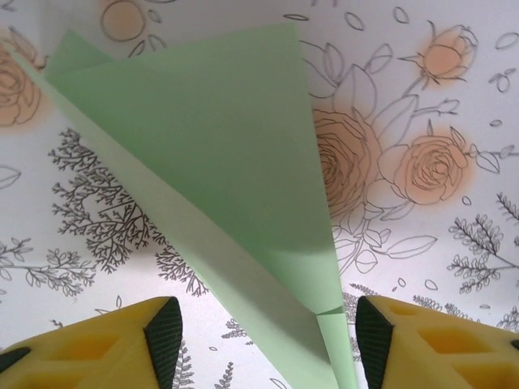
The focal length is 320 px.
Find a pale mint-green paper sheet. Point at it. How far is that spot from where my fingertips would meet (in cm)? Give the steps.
Where the fingertips would meet: pixel (268, 310), depth ≈ 9.4 cm
Pale mint-green paper sheet: pixel (200, 126), depth ≈ 10.1 cm
Forward = object depth − fingertip depth = 10.1 − 9.4 = 0.7 cm
Right of the fingertips ≈ -2.1 cm
Down from the fingertips ≈ -5.6 cm
Total distance = √(forward² + right² + down²) = √(0.7² + (-2.1)² + (-5.6)²) = 6.0 cm
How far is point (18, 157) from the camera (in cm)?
10.0
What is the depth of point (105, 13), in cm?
9.3
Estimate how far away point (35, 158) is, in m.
0.101
